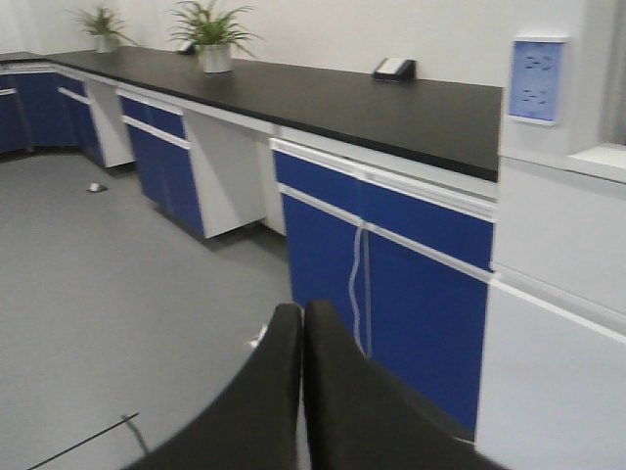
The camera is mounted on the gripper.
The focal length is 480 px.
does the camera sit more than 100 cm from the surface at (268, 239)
yes
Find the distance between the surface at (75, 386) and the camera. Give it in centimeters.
Estimated at 150.5 cm.
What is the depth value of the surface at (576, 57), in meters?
Its depth is about 0.606 m.
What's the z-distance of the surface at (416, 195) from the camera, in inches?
It's roughly 41.7 in from the lens.
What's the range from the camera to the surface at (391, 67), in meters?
Roughly 1.579 m.
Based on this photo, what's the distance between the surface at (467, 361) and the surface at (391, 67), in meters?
Approximately 0.940 m.
